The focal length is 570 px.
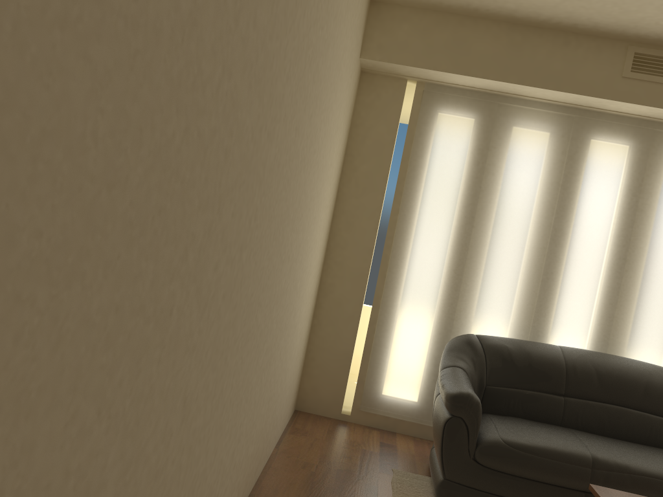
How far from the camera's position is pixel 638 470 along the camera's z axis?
10.3ft

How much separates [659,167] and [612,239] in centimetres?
60

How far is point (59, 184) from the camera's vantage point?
74 centimetres

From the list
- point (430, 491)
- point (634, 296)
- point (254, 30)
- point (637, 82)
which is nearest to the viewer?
point (254, 30)

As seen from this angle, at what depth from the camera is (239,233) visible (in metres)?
1.69

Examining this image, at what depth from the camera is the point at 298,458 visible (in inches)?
137

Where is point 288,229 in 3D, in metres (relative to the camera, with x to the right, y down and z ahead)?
(-0.19, -0.08, 2.51)

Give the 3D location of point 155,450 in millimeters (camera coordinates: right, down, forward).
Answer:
(-407, 468, 1329)

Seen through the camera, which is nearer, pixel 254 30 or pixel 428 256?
pixel 254 30

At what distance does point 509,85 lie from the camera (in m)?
3.93

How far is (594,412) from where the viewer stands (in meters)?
3.70

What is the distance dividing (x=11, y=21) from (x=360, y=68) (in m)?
3.81

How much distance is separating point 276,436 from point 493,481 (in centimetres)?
129

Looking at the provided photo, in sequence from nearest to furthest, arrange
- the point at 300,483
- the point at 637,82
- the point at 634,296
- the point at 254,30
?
the point at 254,30 < the point at 300,483 < the point at 637,82 < the point at 634,296

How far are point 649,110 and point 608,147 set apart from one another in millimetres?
346

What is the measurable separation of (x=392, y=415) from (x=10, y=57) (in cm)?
402

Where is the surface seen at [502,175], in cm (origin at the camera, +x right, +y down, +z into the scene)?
(124, -53, 417)

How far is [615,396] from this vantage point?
3.71 metres

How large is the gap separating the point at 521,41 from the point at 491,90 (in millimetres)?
387

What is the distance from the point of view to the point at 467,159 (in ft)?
13.8

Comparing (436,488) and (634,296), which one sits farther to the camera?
(634,296)

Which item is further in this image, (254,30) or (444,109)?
(444,109)

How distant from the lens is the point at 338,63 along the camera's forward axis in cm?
301
